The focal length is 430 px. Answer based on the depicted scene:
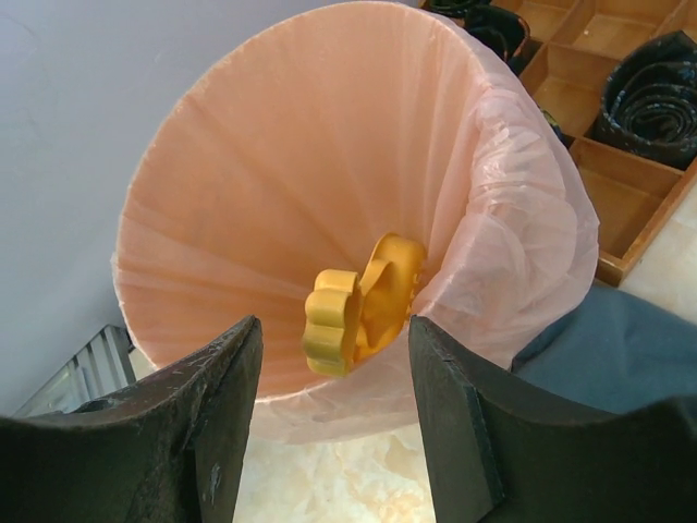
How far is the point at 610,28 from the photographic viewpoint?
434 mm

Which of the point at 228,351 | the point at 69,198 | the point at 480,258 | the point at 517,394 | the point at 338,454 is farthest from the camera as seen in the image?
the point at 69,198

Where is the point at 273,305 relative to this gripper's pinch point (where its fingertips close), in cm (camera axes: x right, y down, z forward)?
(-5.4, 1.1, 18.4)

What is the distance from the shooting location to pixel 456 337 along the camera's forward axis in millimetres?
181

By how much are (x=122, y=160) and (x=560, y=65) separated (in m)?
0.468

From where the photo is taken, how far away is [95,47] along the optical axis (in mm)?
378

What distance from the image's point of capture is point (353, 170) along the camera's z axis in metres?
0.331

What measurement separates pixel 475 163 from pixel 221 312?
0.632ft

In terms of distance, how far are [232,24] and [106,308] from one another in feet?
1.338

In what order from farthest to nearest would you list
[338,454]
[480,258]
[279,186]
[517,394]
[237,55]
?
[338,454], [279,186], [237,55], [480,258], [517,394]

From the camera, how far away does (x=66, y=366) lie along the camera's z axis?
0.622 metres

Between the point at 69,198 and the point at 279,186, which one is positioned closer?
the point at 279,186

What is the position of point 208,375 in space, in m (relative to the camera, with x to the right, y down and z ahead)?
(-0.030, 0.024, 0.092)

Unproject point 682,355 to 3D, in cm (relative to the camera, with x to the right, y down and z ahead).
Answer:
(22.9, 6.2, 28.9)

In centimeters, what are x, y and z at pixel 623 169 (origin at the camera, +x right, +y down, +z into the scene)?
(23.4, -8.1, 36.0)

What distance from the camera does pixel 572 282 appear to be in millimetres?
220

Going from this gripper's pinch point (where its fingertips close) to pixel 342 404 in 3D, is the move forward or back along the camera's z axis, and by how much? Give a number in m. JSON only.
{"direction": "forward", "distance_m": 0.027}

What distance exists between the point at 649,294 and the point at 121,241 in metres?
0.399

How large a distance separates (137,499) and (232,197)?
0.909ft

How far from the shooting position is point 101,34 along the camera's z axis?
0.375 meters

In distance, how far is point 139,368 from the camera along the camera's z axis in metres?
0.562

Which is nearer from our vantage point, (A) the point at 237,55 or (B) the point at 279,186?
(A) the point at 237,55

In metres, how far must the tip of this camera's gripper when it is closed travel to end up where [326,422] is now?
0.067

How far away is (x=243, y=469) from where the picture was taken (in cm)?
44.8

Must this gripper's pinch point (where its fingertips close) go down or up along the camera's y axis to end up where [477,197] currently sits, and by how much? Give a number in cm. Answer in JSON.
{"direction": "up", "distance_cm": 4.8}

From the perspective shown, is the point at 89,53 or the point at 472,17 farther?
the point at 472,17

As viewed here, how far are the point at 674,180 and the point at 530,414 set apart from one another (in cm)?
35.8
